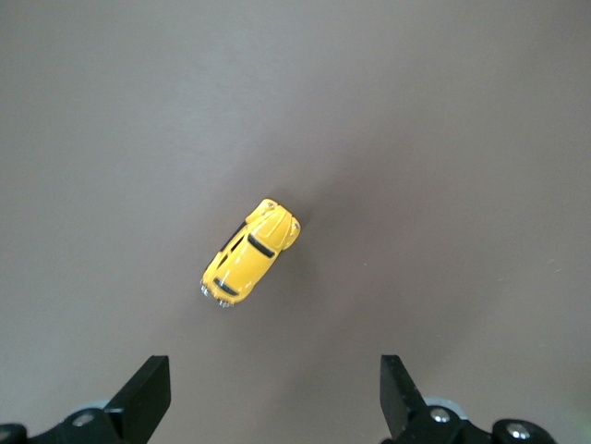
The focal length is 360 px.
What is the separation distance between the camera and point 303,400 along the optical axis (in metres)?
0.391

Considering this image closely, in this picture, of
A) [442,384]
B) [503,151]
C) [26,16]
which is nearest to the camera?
[26,16]

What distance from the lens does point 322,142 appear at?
0.338 meters

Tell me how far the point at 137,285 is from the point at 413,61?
338 mm

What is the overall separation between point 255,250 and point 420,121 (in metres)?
0.200

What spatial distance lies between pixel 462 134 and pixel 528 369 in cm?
28.7

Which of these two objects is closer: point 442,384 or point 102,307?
point 102,307

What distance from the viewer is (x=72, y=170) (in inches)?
12.50

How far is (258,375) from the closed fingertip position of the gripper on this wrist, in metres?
0.237

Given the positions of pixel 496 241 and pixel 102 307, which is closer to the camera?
pixel 102 307

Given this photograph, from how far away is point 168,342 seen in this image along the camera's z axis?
0.360m

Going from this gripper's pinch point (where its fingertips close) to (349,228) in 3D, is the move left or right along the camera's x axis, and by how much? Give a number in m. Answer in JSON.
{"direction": "right", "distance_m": 0.061}

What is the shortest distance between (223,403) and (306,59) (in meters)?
0.356

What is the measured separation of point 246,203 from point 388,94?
0.555 feet

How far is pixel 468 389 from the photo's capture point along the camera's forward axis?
1.351 ft

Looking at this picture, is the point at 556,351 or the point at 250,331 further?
the point at 556,351

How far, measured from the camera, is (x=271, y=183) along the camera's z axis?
341 millimetres

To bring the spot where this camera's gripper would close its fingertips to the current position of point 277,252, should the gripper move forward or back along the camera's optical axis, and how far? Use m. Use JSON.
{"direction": "forward", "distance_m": 0.169}

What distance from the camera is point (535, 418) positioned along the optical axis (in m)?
0.431

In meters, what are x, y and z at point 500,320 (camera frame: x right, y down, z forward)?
(0.226, 0.106, 0.398)

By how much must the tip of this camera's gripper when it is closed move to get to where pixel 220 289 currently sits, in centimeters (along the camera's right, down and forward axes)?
(-6.2, -0.3, 16.7)

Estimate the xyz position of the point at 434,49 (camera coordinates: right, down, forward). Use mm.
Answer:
(127, -165, 332)

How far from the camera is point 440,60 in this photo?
0.335 metres

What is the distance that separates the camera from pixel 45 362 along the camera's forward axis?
34.9 centimetres

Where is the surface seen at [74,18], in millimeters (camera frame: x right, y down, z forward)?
(-186, -171, 294)

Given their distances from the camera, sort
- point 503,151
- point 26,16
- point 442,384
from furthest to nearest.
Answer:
point 442,384 > point 503,151 > point 26,16

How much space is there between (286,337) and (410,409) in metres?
0.272
